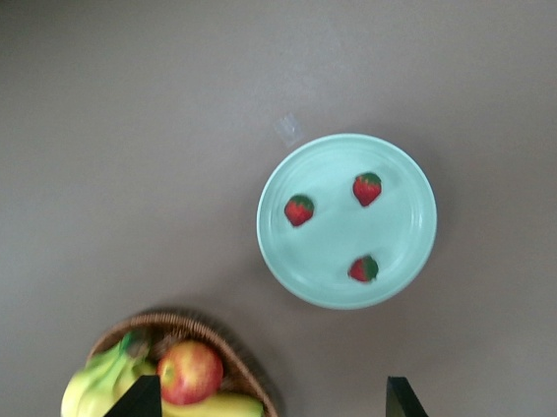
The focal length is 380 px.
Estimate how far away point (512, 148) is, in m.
0.416
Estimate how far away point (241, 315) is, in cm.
48.0
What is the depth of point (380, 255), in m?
0.449
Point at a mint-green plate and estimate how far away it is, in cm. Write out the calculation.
Position in the image: (310, 256)
Edge pixels: (257, 221), (436, 221)
Apparent span = 436 − 257 = 179 px
Physical span ≈ 19.6 cm
Depth = focal length × physical span / apparent span = 380 × 19.6 / 179 = 41.6 cm
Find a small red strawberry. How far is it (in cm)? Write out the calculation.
Position in the image: (367, 186)
Edge pixels: (357, 176), (376, 198)
Apparent span = √((376 − 357)² + (198 − 176)²) = 29 px
Physical span ≈ 3.0 cm
Depth = focal length × physical span / apparent span = 380 × 3.0 / 29 = 39.3 cm
